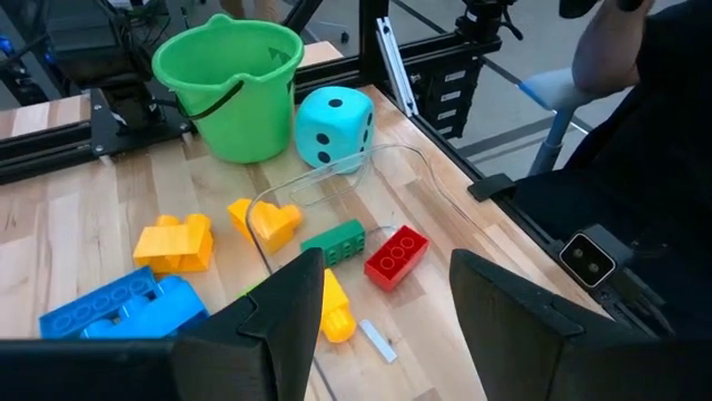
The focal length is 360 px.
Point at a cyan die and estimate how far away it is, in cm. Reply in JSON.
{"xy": [335, 115], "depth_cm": 41.6}
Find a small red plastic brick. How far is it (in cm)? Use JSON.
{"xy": [396, 257], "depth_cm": 35.2}
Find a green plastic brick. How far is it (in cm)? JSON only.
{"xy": [342, 241], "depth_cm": 35.1}
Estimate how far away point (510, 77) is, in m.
2.228
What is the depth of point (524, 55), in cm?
238.4
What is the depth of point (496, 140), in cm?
186.7
